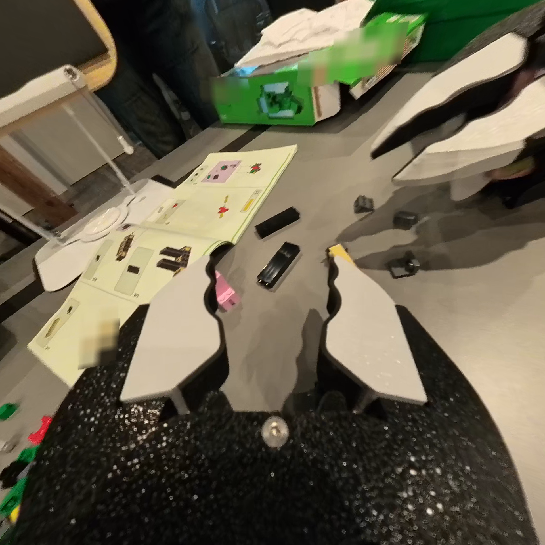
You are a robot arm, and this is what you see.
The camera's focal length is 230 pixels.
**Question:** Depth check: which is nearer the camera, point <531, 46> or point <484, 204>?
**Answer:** Point <531, 46>

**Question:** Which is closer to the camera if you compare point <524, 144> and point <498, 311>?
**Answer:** Point <524, 144>

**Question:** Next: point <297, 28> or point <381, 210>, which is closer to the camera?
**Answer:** Point <381, 210>

